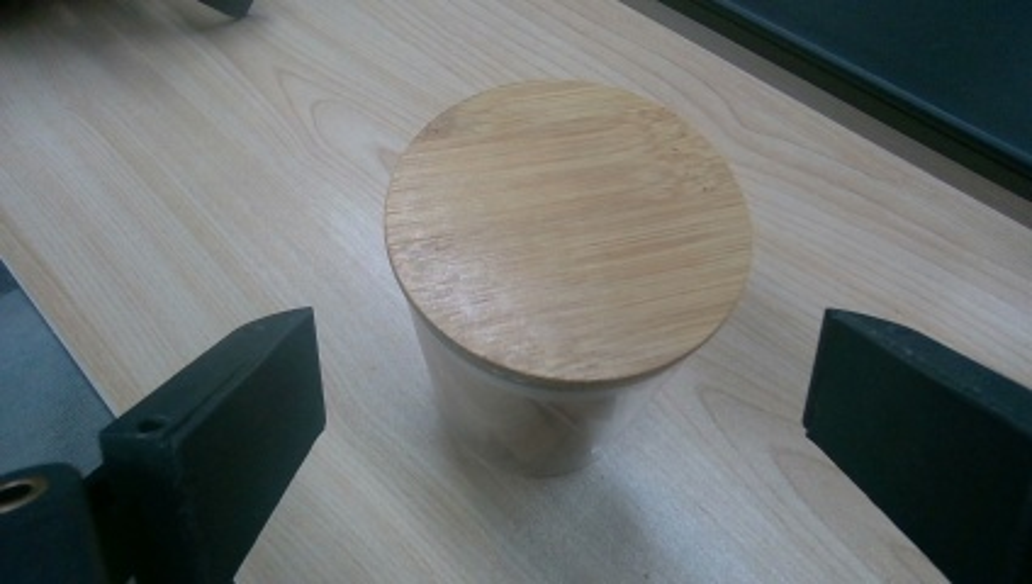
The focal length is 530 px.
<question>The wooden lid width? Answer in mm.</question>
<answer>65 millimeters</answer>
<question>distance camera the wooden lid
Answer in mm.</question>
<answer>95 millimeters</answer>
